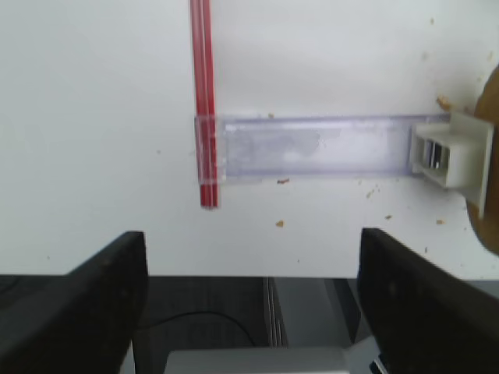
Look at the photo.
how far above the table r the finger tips 109 millimeters
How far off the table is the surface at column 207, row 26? 0 millimeters
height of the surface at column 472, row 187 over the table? 47 millimeters
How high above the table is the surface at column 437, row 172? 32 millimeters
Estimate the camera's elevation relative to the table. 217 millimeters
